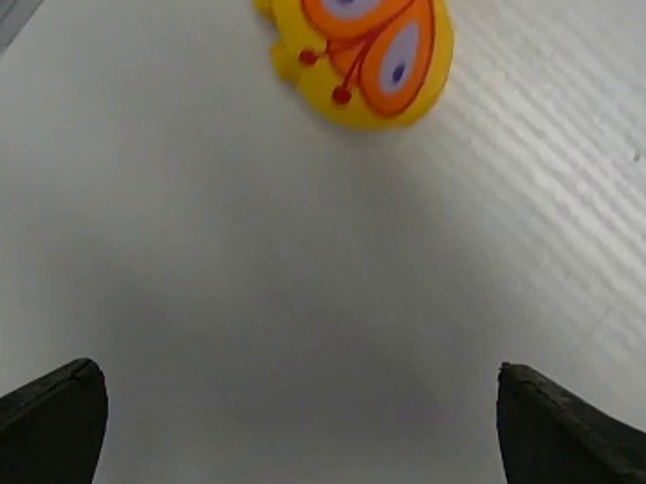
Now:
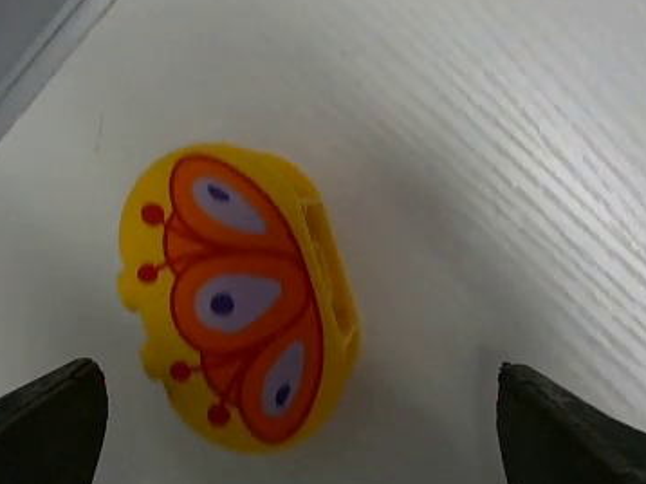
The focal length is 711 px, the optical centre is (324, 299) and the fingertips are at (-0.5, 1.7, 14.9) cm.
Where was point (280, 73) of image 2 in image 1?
out of view
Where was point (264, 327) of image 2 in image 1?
[383, 11]
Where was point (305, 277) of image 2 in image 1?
out of view
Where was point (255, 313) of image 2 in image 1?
out of view
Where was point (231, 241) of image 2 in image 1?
out of view
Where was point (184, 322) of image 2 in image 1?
[313, 11]
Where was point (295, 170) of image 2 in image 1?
out of view
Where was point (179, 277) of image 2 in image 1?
out of view
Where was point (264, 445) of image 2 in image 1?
[380, 120]
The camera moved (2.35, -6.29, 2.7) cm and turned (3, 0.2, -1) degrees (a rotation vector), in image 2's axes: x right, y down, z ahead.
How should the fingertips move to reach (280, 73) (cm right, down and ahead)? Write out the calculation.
Same point in image 1: out of view, so can't triangulate
Depth ≈ 16.2 cm
Right of the camera = (x − centre x) × depth / focal length = (280 − 324) × 16.2 / 711 = -1.0 cm
Down from the camera = (y − centre y) × depth / focal length = (73 − 299) × 16.2 / 711 = -5.1 cm
From the fingertips = (right, down, depth) − fingertips = (-1.0, -5.1, 16.2) − (-0.5, 1.7, 14.9) = (-0.5, -6.8, 1.3) cm
Would closing now pinch that exact spot? no
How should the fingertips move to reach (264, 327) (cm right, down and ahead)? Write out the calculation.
Same point in image 1: (383, 11)
Lens distortion: small
With the camera's turn undone = (383, 11) rotated by (-3, -0.2, 1) degrees = (384, 55)
Disparity in y = 55 − 327 = -272 px
Pixels from centre = 55 − 299 = -244 px
Depth = (focal length × move down − pixels from centre × move ahead) / disparity = (711 × (-6.29) − (-244) × 2.7) / (-272) = (-4472.19 − (-658.8)) / (-272) = -3813.39 / (-272) = 14.0 cm
Right of the camera = (x − centre x) × depth / focal length = (264 − 324) × 14.0 / 711 = -1.2 cm
Down from the camera = (y − centre y) × depth / focal length = (327 − 299) × 14.0 / 711 = 0.6 cm
From the fingertips = (right, down, depth) − fingertips = (-1.2, 0.6, 14.0) − (-0.5, 1.7, 14.9) = (-0.7, -1.1, -0.9) cm
Would closing now pinch that exact spot? maybe
